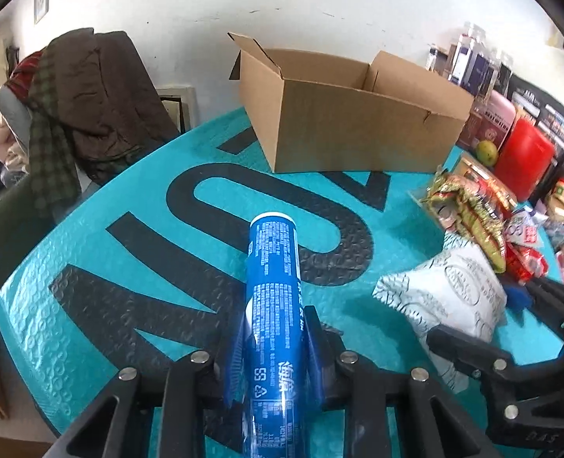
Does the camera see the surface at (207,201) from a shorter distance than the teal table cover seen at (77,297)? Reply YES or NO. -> NO
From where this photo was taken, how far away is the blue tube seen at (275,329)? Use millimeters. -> 93 mm
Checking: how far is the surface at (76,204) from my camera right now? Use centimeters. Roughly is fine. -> 44 cm
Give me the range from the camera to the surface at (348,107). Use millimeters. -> 170 mm
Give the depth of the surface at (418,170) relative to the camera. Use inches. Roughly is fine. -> 10 in
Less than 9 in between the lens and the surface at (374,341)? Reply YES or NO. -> YES
